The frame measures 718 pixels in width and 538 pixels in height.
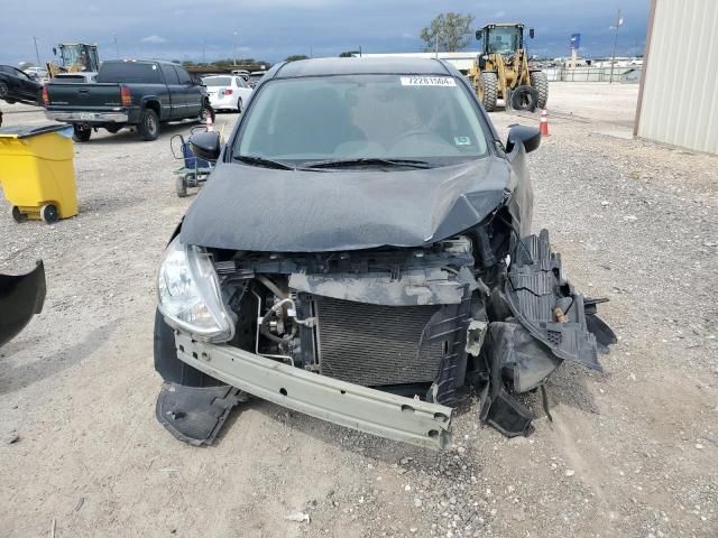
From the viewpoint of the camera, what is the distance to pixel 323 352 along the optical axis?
271 centimetres

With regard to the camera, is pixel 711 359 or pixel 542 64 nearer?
pixel 711 359

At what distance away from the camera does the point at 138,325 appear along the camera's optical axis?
4.35 m

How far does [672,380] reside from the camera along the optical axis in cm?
350

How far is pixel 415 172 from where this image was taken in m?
3.27

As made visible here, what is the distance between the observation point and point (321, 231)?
2.57 m

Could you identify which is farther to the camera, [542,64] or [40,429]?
[542,64]

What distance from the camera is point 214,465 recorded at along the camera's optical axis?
2838 mm

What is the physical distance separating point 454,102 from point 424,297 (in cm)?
195

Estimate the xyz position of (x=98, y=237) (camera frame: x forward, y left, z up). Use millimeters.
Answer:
(6730, 3048, 374)

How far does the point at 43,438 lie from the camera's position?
307 centimetres

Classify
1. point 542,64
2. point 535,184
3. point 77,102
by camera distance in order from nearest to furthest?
point 535,184 < point 77,102 < point 542,64

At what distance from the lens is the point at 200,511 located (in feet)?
8.40

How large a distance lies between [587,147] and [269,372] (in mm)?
11630

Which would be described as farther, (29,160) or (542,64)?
(542,64)

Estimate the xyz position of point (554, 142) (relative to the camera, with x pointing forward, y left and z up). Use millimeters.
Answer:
(13148, -4469, 2881)

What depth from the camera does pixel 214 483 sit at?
8.93ft

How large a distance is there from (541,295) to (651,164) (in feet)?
28.4

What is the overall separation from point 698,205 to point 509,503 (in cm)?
630

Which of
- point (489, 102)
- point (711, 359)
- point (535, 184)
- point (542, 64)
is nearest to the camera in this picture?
point (711, 359)

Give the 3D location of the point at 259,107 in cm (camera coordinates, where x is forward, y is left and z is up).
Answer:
(397, 68, 112)

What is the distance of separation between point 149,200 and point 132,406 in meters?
5.88

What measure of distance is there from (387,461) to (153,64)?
48.1 ft
